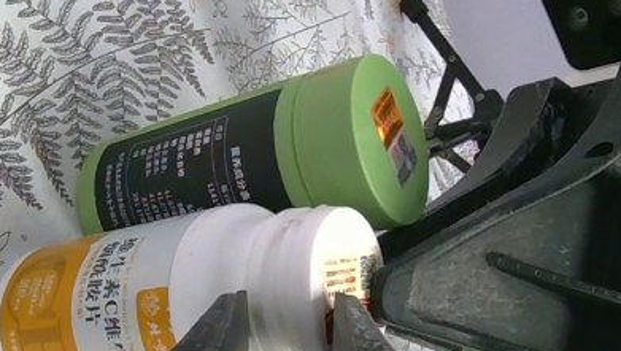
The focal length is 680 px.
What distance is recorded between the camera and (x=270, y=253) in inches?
5.99

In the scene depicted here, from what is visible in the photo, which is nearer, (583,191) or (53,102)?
(583,191)

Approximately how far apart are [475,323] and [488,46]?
0.513 m

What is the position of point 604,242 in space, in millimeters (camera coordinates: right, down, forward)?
(83, 19, 193)

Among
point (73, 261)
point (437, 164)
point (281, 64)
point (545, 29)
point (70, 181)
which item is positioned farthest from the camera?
point (545, 29)

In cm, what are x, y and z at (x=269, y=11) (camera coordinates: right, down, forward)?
(-2.2, -8.5, 36.3)

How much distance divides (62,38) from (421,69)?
35.3cm

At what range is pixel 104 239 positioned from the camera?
0.185 metres

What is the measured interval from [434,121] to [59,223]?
1.074ft

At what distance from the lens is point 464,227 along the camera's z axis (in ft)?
0.568

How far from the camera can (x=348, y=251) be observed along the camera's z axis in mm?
158

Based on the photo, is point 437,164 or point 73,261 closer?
point 73,261

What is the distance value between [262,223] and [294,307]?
2.4cm

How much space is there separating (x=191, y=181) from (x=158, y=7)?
113mm

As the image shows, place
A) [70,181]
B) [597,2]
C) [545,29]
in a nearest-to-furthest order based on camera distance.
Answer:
[70,181], [597,2], [545,29]

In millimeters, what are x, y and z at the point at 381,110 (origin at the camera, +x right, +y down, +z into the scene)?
(20, -18, 192)

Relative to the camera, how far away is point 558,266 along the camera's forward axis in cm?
18.5

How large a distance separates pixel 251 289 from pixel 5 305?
0.081 metres

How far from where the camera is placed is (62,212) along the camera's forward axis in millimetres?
222

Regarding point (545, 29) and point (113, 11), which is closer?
point (113, 11)

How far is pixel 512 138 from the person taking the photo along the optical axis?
23.1 cm

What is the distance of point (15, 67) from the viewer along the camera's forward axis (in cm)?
21.8

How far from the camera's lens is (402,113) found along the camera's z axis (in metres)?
0.203
